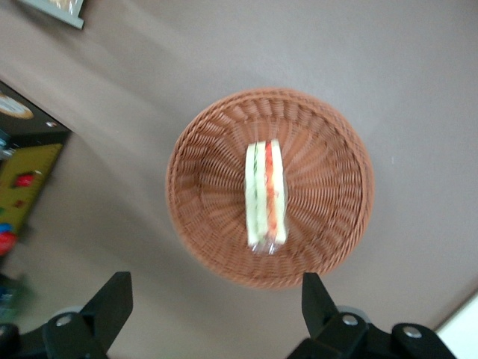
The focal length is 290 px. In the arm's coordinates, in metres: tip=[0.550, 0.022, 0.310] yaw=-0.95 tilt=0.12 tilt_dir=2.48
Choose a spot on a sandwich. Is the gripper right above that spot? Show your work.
Sandwich: pixel (266, 196)
Going straight down, the gripper lands at: (251, 188)
Error right in the image ~ 0.020 m
Error up in the image ~ -0.006 m
Image right, in the arm's axes = (cos(yaw), sin(yaw)) = (cos(-0.95), sin(-0.95)) = (0.582, -0.813)
Image up, in the arm's axes = (-sin(yaw), cos(yaw)) = (0.813, 0.582)
Move = error right * image right + error up * image up = 0.020 * (0.582, -0.813) + (-0.006) * (0.813, 0.582) = (0.007, -0.020) m
Target = tip + move = (0.550, 0.022) + (0.007, -0.020) = (0.557, 0.002) m
Length of the move = sqrt(0.007**2 + (-0.020)**2) = 0.021 m
Lined up (within 0.02 m)? 0.021 >= 0.02, so no
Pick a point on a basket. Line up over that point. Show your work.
Basket: pixel (328, 239)
Going straight down, the gripper lands at: (251, 188)
Error right in the image ~ 0.113 m
Error up in the image ~ -0.089 m
Image right, in the arm's axes = (cos(yaw), sin(yaw)) = (cos(-0.95), sin(-0.95)) = (0.582, -0.813)
Image up, in the arm's axes = (-sin(yaw), cos(yaw)) = (0.813, 0.582)
Move = error right * image right + error up * image up = 0.113 * (0.582, -0.813) + (-0.089) * (0.813, 0.582) = (-0.007, -0.144) m
Target = tip + move = (0.550, 0.022) + (-0.007, -0.144) = (0.543, -0.122) m
Length of the move = sqrt((-0.007)**2 + (-0.144)**2) = 0.144 m
Lined up to begin with (within 0.02 m)? 0.144 >= 0.02, so no
